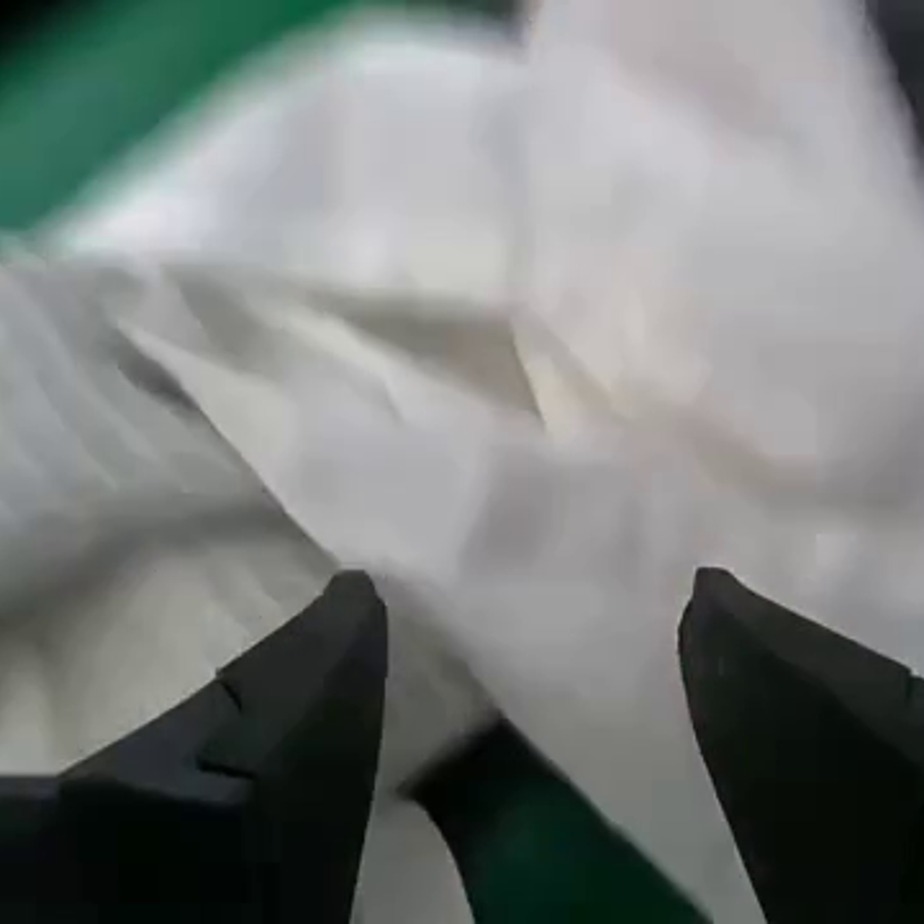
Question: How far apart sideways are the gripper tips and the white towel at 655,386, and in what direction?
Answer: Right 1.0 inches.

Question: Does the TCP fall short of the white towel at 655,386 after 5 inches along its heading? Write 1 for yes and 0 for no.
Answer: 0

